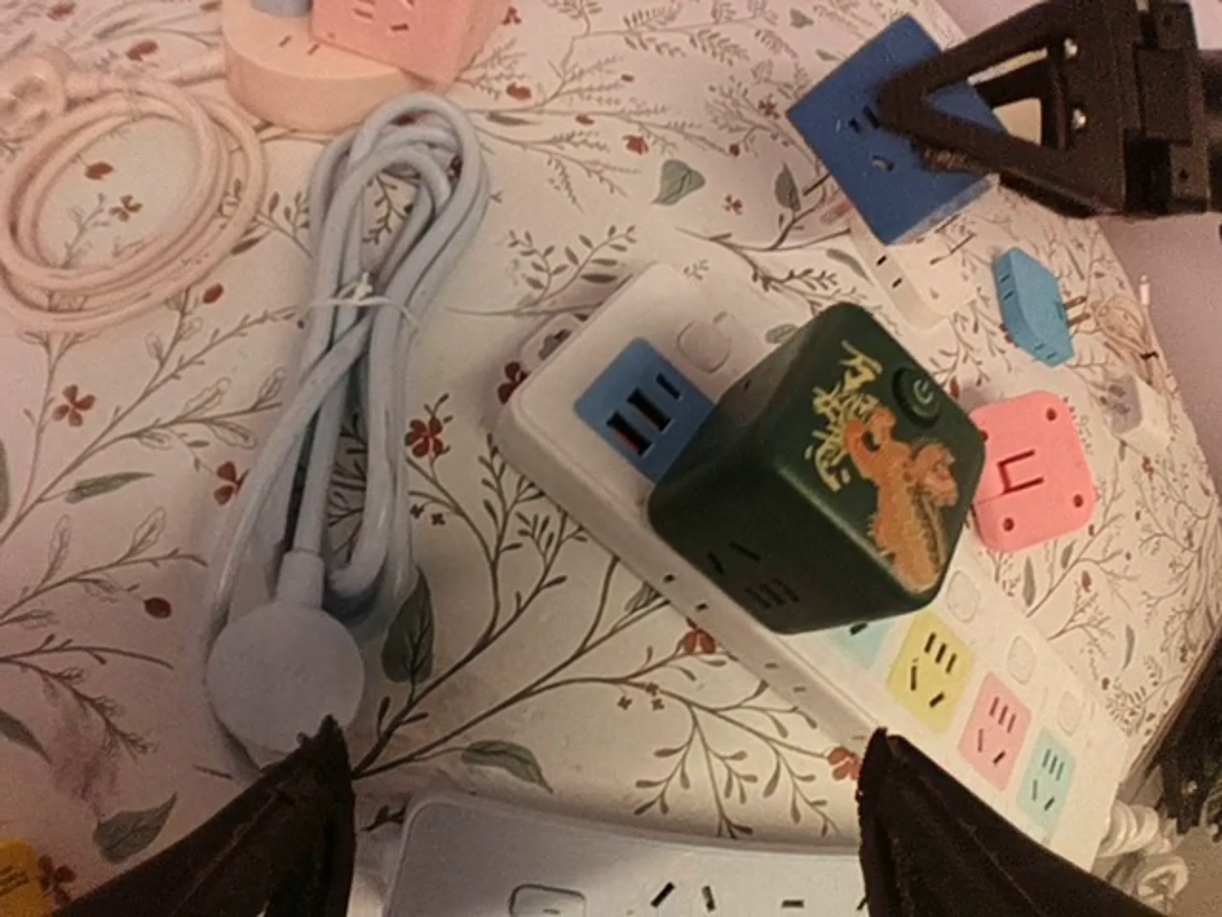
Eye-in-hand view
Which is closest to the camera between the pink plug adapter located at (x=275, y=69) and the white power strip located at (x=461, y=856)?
white power strip
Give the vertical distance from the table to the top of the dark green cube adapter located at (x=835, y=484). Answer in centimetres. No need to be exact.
9
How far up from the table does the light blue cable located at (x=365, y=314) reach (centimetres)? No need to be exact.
3
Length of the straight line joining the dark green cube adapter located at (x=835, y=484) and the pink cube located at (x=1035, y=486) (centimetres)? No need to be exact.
18
